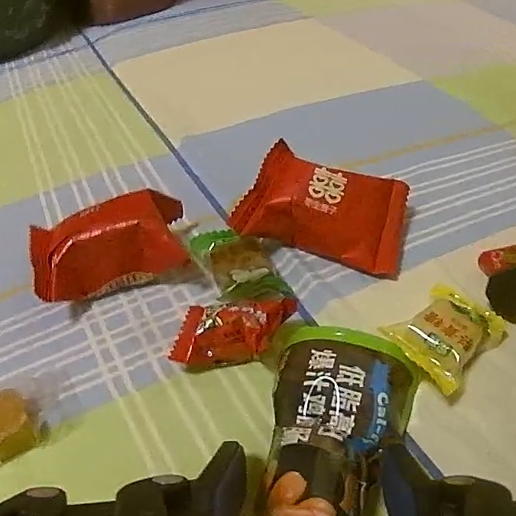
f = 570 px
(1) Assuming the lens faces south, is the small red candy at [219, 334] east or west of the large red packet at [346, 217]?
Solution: east
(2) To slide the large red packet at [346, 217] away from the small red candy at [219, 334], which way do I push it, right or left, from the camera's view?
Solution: right
